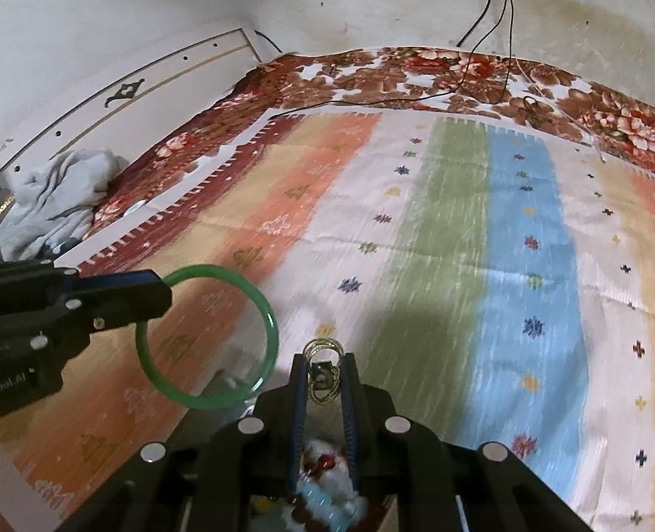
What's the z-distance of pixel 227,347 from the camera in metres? 0.286 meters
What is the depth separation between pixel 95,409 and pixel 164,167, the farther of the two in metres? 0.384 meters
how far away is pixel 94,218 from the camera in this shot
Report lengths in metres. 0.536 meters
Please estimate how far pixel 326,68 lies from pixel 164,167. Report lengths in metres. 0.584 meters
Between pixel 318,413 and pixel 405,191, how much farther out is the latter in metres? 0.193 meters
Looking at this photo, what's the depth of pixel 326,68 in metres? 0.861 meters
